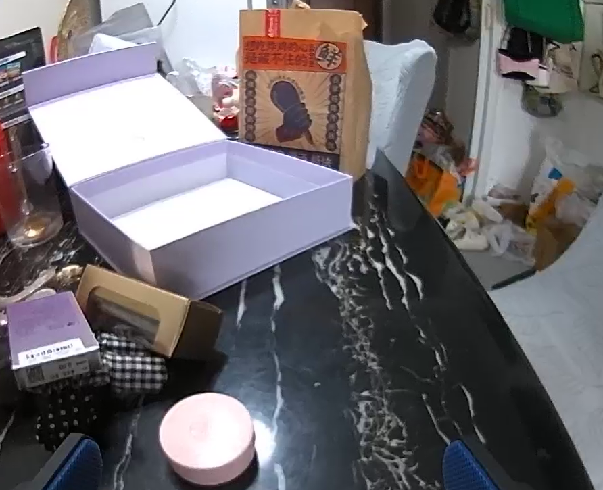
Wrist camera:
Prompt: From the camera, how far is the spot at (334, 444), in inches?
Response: 8.2in

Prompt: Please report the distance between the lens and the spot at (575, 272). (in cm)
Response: 70.6cm

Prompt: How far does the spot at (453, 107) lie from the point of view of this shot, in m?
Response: 2.385m

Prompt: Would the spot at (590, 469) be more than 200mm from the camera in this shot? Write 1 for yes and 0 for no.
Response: 1

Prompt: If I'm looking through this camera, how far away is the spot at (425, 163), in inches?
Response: 82.4in

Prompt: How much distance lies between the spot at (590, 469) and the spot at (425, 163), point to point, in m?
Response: 1.832m

